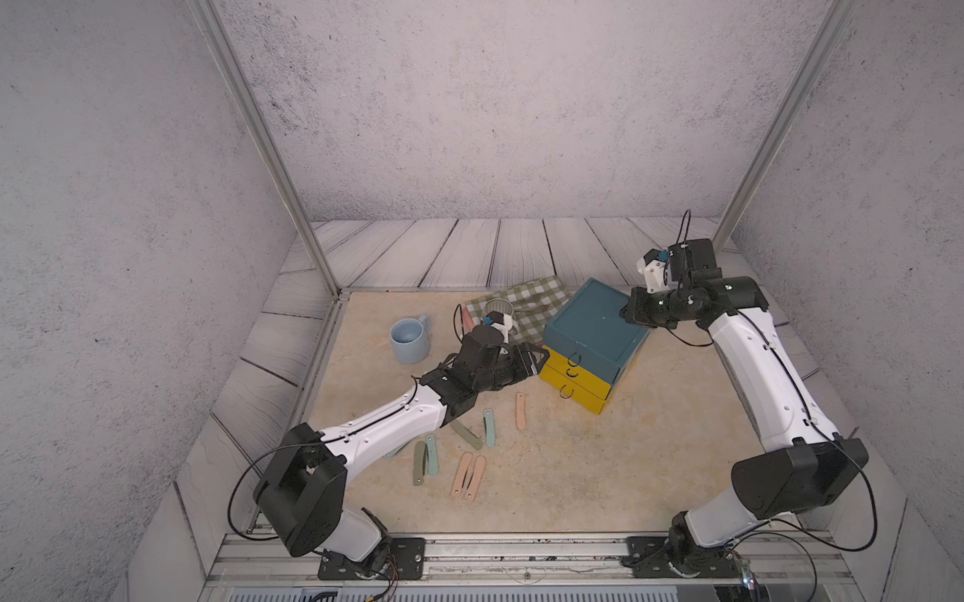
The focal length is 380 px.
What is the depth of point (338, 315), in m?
1.197
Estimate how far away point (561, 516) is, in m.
0.800
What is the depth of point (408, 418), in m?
0.530
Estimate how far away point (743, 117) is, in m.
0.874
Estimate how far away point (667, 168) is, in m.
0.972
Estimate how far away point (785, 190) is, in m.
0.881
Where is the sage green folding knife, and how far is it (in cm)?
(420, 448), 89.2 cm
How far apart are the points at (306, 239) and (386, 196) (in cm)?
27.0
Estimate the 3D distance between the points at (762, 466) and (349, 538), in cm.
56.7
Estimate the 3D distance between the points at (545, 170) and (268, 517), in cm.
89.9
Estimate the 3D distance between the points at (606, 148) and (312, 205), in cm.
79.0
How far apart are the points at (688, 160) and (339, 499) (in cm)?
103.8
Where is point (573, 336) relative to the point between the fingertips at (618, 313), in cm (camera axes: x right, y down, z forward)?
-8.6, 4.9, 3.6
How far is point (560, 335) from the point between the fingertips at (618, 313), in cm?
12.9
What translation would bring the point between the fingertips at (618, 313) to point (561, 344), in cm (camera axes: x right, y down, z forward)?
-11.2, 6.7, 3.4
